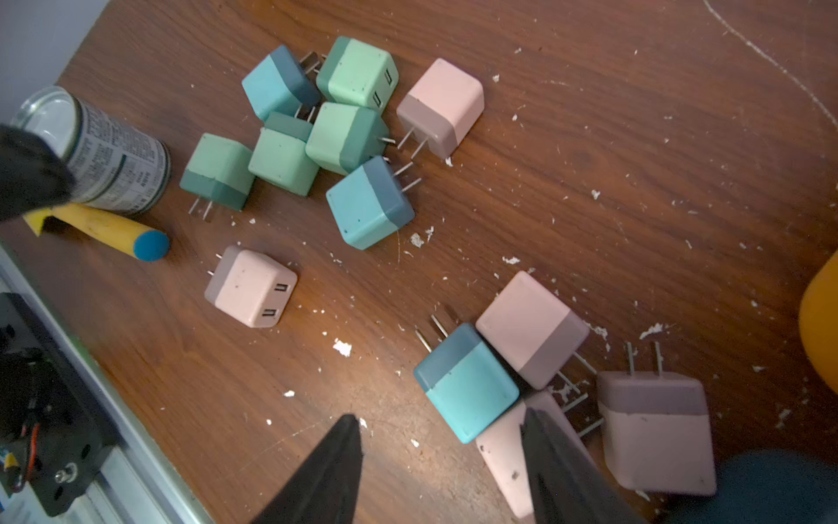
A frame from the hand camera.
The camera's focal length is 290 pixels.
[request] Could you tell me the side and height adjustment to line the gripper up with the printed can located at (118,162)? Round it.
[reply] 0.26 m to the left and 0.05 m up
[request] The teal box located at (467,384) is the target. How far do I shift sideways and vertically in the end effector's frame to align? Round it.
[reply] 0.02 m to the right and 0.04 m down
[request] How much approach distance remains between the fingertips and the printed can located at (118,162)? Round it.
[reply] Around 0.19 m
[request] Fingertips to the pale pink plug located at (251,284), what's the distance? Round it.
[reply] Around 0.17 m
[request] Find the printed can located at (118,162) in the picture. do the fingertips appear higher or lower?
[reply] Lower
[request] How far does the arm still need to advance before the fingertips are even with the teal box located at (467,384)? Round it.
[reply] Around 0.05 m
